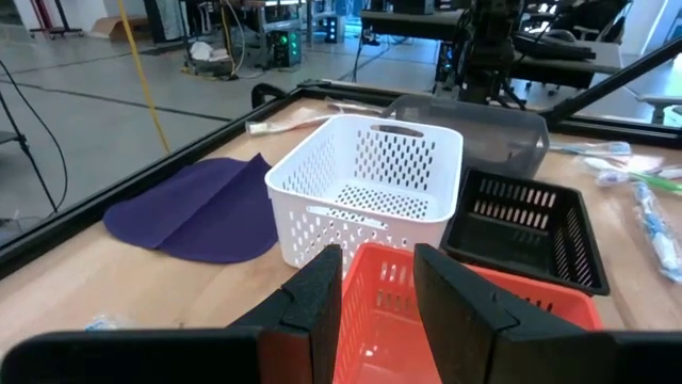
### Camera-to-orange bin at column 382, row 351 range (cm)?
24 centimetres.

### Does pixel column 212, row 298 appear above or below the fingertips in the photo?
Below.

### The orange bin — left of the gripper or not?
No.

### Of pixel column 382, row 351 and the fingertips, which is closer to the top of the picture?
The fingertips.

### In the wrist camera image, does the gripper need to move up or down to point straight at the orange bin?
Down.

